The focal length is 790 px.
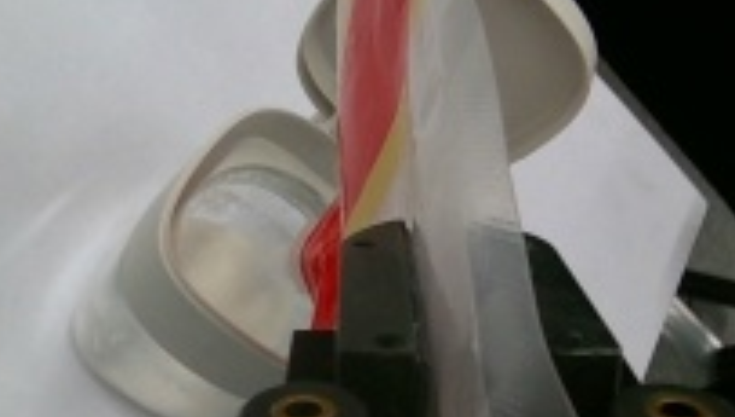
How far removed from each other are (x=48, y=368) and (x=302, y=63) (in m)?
0.140

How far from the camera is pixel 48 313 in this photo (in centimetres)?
28.1

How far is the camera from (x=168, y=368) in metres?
0.235

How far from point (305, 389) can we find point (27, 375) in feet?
0.741

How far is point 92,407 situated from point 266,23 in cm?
20.0

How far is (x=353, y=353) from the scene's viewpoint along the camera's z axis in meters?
0.082

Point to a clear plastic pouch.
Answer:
(418,81)

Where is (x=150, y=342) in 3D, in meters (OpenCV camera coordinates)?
(-0.064, 0.040, 0.229)

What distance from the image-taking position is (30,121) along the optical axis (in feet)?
1.003

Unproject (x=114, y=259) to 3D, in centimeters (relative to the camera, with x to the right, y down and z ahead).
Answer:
(-9.7, 2.0, 30.1)

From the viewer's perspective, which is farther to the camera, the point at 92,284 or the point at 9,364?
the point at 92,284

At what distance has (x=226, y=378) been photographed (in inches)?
8.87

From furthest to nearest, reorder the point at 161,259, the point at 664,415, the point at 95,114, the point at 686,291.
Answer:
the point at 686,291 > the point at 95,114 > the point at 161,259 > the point at 664,415

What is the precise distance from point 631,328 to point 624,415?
1.302 feet

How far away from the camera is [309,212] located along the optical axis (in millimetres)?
263

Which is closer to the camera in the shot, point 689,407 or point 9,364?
point 689,407

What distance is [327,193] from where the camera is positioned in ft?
0.854

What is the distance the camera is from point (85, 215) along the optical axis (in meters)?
0.303
